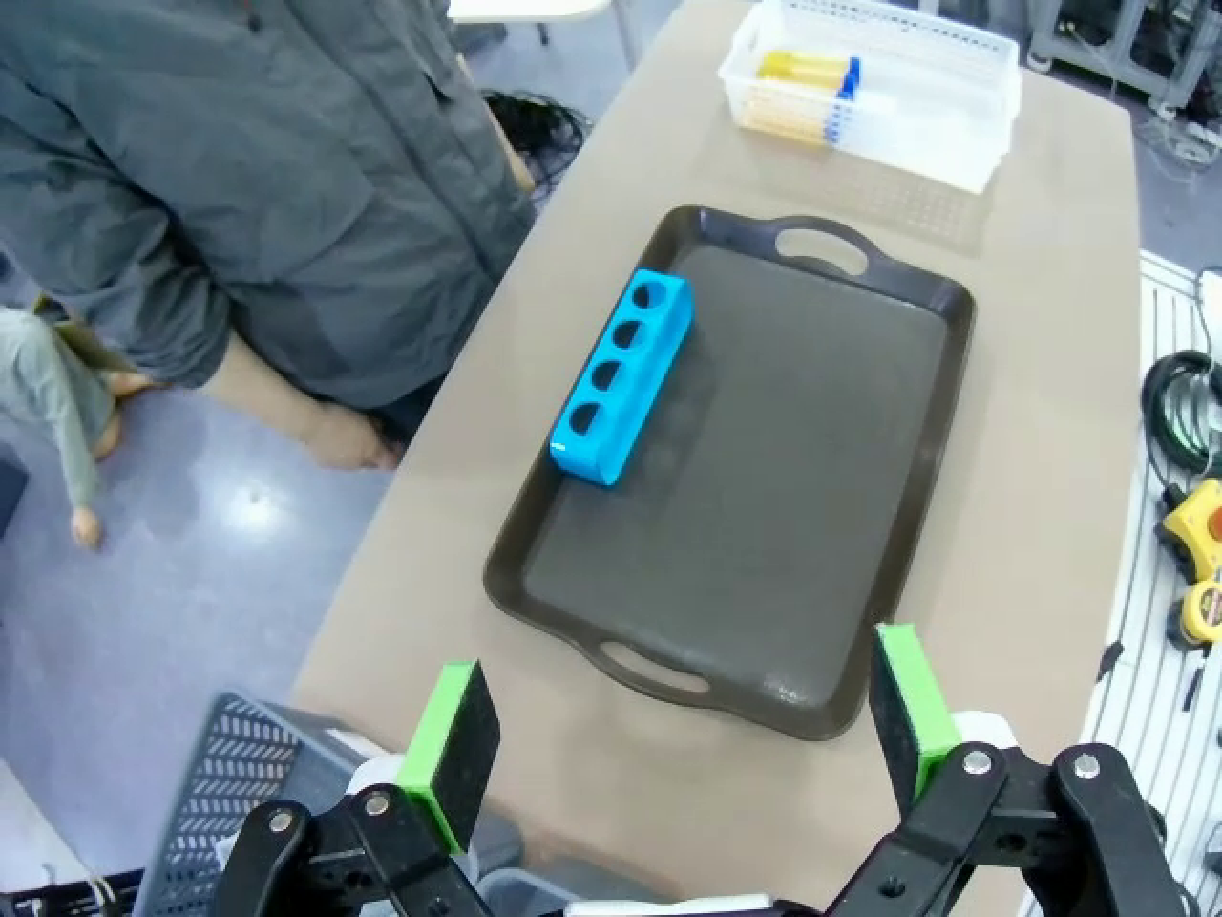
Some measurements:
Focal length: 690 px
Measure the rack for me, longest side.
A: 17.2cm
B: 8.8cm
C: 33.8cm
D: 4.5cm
A

